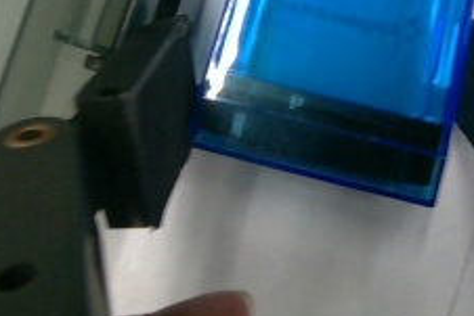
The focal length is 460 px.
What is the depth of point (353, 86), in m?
0.089
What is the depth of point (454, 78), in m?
0.084
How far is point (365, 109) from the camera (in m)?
0.088
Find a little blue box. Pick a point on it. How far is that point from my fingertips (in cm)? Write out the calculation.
Where the fingertips would meet: at (318, 74), depth ≈ 10.8 cm
Little blue box: at (340, 40), depth ≈ 9.1 cm
Ahead = object depth - fingertip depth = 9.1 - 10.8 = -1.7 cm
Right of the fingertips ≈ 0.4 cm
Down from the fingertips ≈ -0.6 cm
Total distance = sqrt(ahead^2 + right^2 + down^2) = sqrt((-1.7)^2 + 0.4^2 + (-0.6)^2) = 1.8 cm
